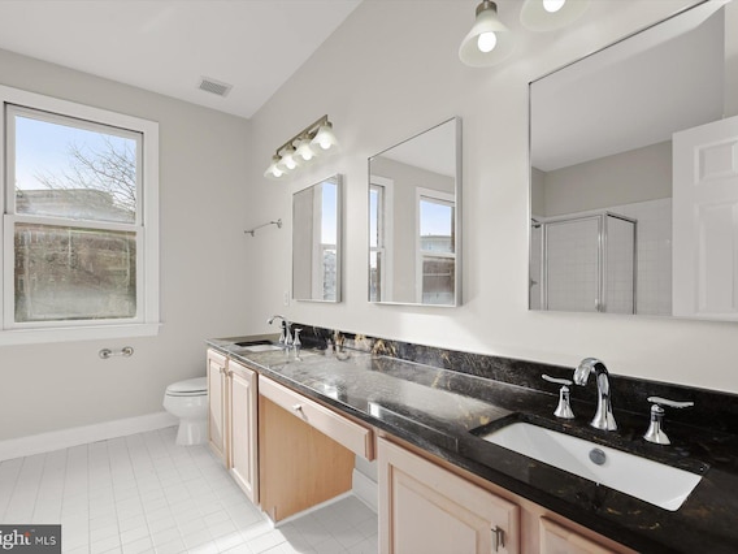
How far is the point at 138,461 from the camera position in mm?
2672

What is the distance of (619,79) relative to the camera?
3.59 feet

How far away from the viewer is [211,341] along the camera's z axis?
8.69 ft

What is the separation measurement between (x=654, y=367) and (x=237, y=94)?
135 inches

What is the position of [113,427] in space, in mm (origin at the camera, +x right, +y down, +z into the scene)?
(-2006, 1184, 3088)

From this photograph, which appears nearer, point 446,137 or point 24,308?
point 446,137

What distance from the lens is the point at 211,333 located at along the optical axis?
11.6ft

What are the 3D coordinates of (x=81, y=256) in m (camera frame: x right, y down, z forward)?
(-2.20, -0.15, 3.02)

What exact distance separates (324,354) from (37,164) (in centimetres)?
264

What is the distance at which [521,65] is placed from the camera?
52.6 inches

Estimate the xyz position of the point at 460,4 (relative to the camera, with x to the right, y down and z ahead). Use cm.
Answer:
(38, -113, 156)

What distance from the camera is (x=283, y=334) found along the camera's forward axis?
2.69 meters

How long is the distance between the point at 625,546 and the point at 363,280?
5.48 feet

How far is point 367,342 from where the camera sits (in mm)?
2087

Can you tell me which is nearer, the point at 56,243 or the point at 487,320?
the point at 487,320

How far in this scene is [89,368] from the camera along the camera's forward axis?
9.94 feet

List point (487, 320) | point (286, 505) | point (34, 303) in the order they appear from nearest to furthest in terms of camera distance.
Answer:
point (487, 320)
point (286, 505)
point (34, 303)

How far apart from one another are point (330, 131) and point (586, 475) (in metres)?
1.99

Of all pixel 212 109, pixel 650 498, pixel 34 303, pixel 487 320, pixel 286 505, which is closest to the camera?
pixel 650 498

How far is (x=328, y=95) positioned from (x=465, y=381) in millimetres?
1991

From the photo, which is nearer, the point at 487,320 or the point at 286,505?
the point at 487,320

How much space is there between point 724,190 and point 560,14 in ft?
2.26

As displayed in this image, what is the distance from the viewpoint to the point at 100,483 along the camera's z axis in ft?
7.82
